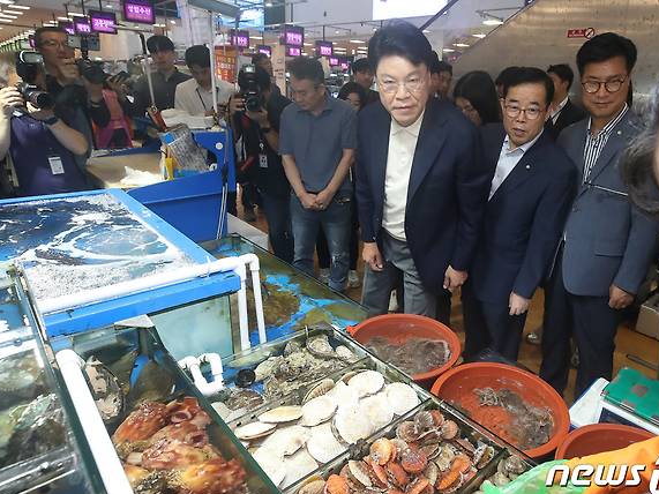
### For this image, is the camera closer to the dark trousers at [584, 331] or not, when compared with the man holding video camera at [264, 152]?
Yes

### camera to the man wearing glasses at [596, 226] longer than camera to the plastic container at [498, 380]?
Yes

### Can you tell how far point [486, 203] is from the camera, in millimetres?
It's about 2217 mm away.

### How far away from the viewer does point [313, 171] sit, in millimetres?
3168 mm from the camera.

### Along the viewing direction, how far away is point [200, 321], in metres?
Somewhere near 1.603 m.

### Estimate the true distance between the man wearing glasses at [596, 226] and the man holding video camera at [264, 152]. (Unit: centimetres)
Roughly 233.1 cm in a straight line.

